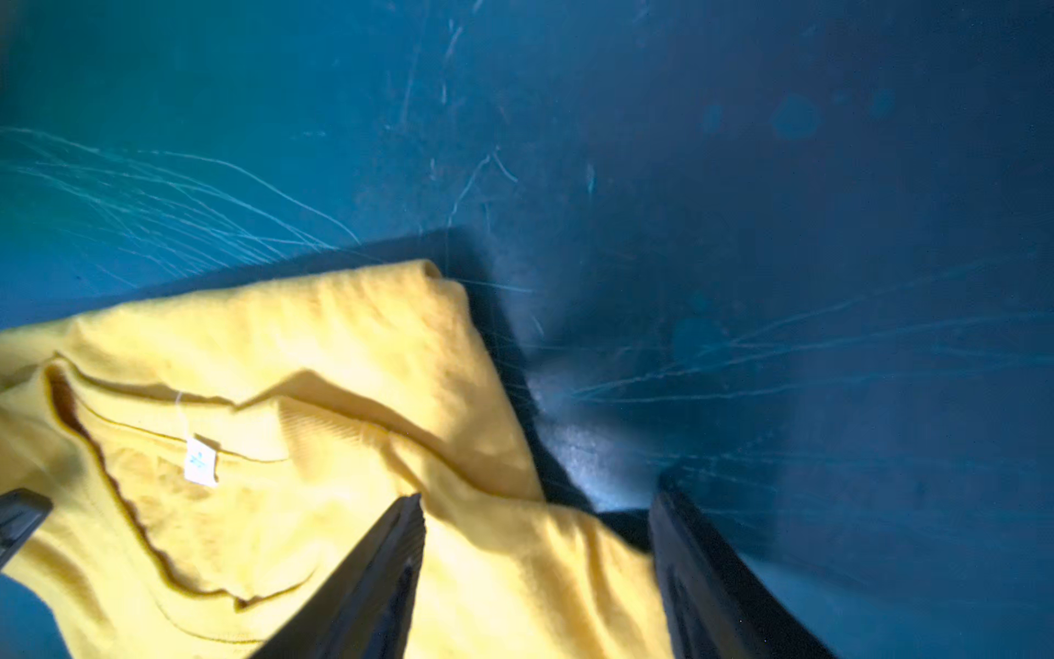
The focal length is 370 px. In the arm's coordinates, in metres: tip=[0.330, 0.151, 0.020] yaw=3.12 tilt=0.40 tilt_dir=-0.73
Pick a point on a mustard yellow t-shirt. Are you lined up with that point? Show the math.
Mustard yellow t-shirt: pixel (335, 378)
Spot straight below the gripper: (526, 530)
Error right in the picture ≈ -0.058 m
Error up in the picture ≈ 0.032 m
Picture right, in the arm's axes = (cos(yaw), sin(yaw)) = (cos(3.12), sin(3.12)) = (-1.000, 0.022)
Picture up, in the arm's axes = (-sin(yaw), cos(yaw)) = (-0.022, -1.000)
Move = error right × picture right + error up × picture up = -0.058 × (-1.000, 0.022) + 0.032 × (-0.022, -1.000) = (0.057, -0.033) m
Goal = tip + move = (0.330, 0.151) + (0.057, -0.033) = (0.387, 0.118) m
Length of the move = √(0.057² + (-0.033)²) = 0.066 m
Lined up (within 0.02 m)? 0.066 ≥ 0.02, so no
